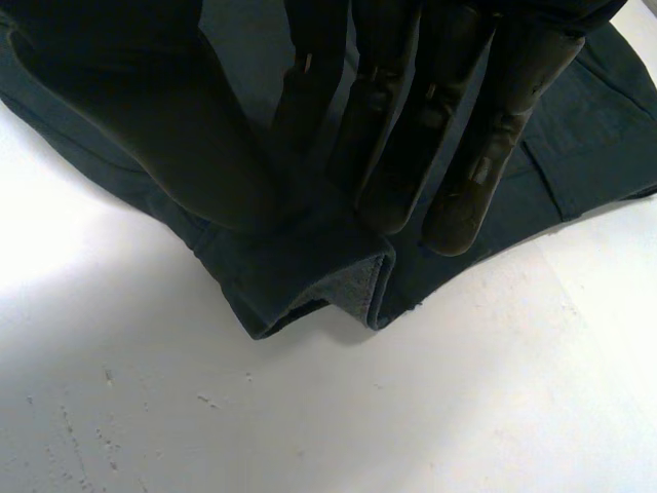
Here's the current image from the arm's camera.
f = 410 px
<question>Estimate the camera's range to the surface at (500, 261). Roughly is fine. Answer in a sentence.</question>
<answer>In this image, the depth of the surface at (500, 261) is roughly 8in.</answer>
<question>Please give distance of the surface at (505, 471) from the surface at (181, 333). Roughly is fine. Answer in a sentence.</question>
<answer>The distance separating the surface at (505, 471) and the surface at (181, 333) is roughly 6in.</answer>
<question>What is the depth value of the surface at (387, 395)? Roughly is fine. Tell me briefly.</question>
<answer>The surface at (387, 395) lies at roughly 6in from the camera.</answer>
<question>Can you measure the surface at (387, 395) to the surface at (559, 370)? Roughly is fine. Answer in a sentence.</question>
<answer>The distance from the surface at (387, 395) to the surface at (559, 370) is 4in.</answer>
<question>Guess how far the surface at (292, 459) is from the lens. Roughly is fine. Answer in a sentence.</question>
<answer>The photo places the surface at (292, 459) at a depth of 5in.</answer>
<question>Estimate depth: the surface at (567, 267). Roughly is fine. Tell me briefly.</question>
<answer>The depth of the surface at (567, 267) is 9in.</answer>
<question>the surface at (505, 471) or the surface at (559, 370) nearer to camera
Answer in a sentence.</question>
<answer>The nearer to the camera, of the surface at (505, 471) and the surface at (559, 370), is the surface at (505, 471).</answer>
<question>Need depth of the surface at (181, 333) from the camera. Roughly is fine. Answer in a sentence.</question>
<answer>Looking through the camera, the surface at (181, 333) is about 6in away.</answer>
